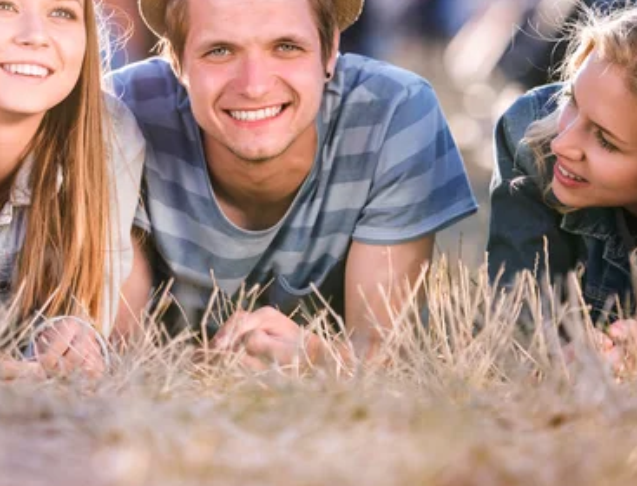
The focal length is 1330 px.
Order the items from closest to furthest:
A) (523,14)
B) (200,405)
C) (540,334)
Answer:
(200,405), (540,334), (523,14)

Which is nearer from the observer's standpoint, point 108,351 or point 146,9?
point 108,351

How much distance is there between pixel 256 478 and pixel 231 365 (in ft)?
2.45

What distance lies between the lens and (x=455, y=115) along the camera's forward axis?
26.5 ft

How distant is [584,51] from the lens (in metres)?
3.11

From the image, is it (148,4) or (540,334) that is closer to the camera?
(540,334)

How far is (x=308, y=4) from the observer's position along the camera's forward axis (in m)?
2.98

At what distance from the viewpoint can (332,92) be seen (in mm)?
3163

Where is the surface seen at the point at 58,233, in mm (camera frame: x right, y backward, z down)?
(-567, -2883, -20)

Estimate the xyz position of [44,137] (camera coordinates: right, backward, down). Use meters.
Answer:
(-0.61, -2.96, -0.23)

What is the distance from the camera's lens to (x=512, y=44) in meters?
5.36

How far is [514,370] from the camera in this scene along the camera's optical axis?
212 centimetres

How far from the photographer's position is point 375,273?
10.1ft

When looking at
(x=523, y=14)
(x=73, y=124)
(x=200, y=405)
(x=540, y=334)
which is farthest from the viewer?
(x=523, y=14)

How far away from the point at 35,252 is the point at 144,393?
3.02 ft

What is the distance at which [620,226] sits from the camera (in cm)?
308

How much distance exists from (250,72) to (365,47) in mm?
4601

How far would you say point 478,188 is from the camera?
5.63 metres

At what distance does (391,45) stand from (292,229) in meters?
10.7

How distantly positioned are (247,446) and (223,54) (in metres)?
1.44

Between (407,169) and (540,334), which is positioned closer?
(540,334)

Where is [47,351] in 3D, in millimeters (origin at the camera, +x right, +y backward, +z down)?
(-498, -2444, 200)

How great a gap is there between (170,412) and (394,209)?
138 centimetres
